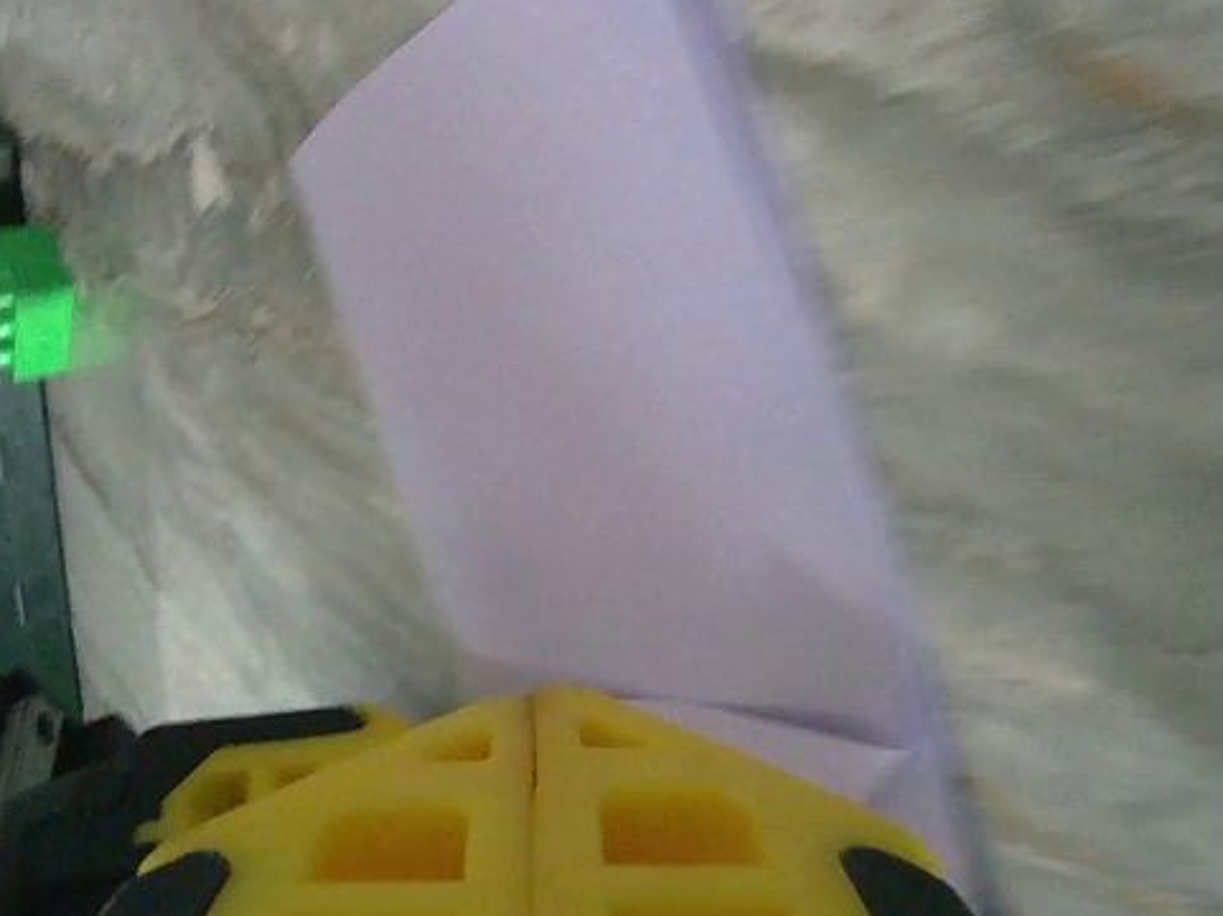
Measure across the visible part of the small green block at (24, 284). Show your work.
True size ~ 5.6 cm
Edges: (16, 227), (39, 378)
Size in pixels = sqrt((39 - 16)**2 + (378 - 227)**2) = 153 px
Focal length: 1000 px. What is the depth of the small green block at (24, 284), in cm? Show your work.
Distance from the camera = focal length * true size / size in pixels = 1000 * 5.6 / 153 = 36.6 cm
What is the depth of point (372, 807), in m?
0.071
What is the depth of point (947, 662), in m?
0.104
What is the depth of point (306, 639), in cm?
24.4
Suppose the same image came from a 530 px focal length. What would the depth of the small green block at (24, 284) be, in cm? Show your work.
Distance from the camera = focal length * true size / size in pixels = 530 * 5.6 / 153 = 19.4 cm
